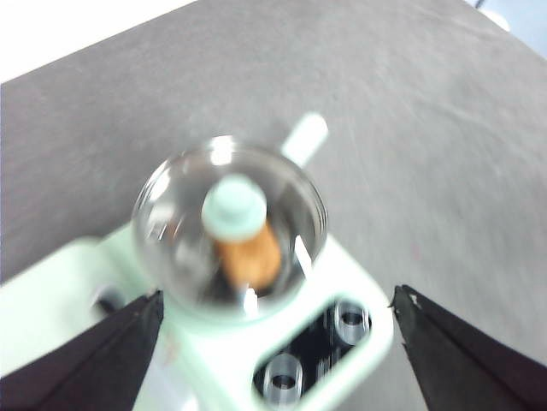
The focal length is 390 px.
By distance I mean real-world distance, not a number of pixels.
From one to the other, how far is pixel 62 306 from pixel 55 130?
269 millimetres

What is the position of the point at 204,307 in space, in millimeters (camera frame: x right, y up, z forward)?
(-55, -75, 284)

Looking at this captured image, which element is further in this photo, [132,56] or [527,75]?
[527,75]

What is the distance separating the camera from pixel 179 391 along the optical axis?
0.30 metres

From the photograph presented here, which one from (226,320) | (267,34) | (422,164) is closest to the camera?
(226,320)

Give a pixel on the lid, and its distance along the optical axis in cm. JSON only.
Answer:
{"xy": [229, 224], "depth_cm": 28.9}

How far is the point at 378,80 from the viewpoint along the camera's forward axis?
1.965 feet

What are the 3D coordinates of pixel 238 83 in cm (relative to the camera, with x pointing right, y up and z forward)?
(-6.1, 17.9, 56.8)

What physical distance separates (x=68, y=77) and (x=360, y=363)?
1.705 ft

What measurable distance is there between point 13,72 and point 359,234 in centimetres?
51.0

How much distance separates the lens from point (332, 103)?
0.57 metres

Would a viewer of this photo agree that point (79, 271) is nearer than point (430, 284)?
Yes

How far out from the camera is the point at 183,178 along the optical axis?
0.33m

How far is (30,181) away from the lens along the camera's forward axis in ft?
1.53

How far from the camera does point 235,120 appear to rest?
539mm

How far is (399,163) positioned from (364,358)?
0.28 meters

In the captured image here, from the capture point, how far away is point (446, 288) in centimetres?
46.1

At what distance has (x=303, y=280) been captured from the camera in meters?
0.30
